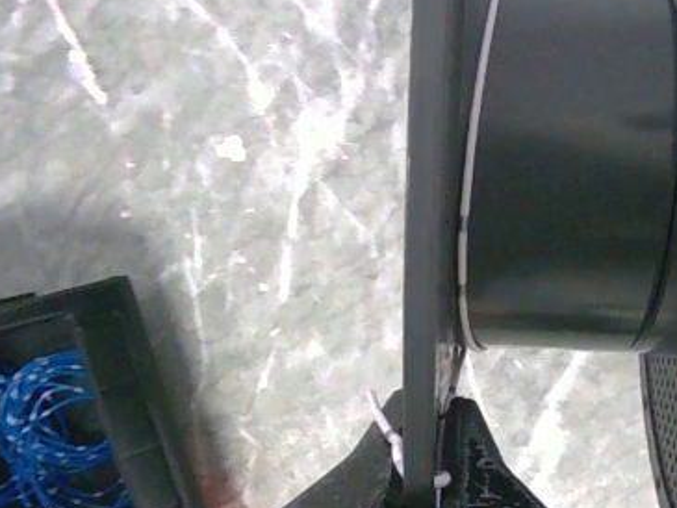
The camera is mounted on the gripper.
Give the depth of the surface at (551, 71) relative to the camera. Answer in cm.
It's roughly 13.7 centimetres from the lens.

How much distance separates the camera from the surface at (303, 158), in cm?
Around 35.5 centimetres.

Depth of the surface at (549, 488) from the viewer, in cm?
Roughly 33.2 centimetres.

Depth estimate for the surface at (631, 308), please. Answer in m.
Around 0.142 metres.

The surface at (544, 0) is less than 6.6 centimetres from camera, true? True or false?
false

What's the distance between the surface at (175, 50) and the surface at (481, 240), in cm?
approx 26.3 centimetres

